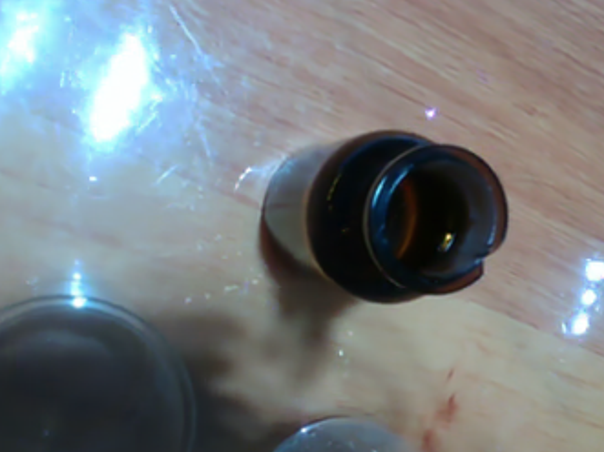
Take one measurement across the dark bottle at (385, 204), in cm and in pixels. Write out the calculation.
Actual size ≈ 5.2 cm
Endpoints: (385, 132), (385, 301)
Apparent size = 301 − 132 = 169 px
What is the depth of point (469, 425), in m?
0.357
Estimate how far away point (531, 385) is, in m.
0.362
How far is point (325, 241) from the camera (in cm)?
25.1
